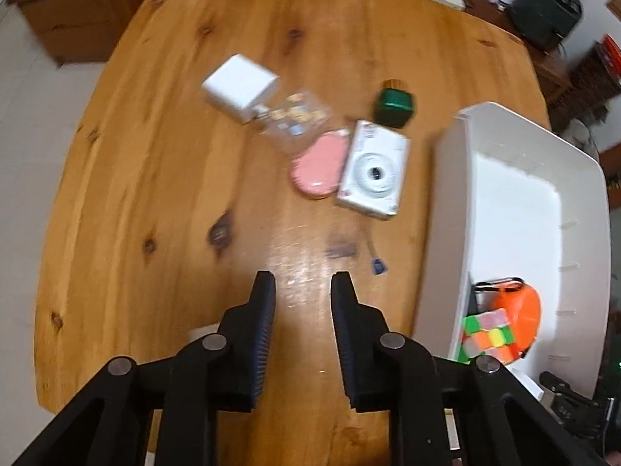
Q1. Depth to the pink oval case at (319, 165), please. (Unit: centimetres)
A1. about 29.5 cm

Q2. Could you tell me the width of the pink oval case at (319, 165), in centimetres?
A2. about 4.2 cm

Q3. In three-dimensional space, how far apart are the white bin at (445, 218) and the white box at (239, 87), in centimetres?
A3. about 23.3 cm

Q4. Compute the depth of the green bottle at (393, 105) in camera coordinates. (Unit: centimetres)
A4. about 30.0 cm

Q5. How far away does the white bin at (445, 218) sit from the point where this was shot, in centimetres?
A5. about 26.6 cm

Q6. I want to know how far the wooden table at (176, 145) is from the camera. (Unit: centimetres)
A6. about 30.1 cm

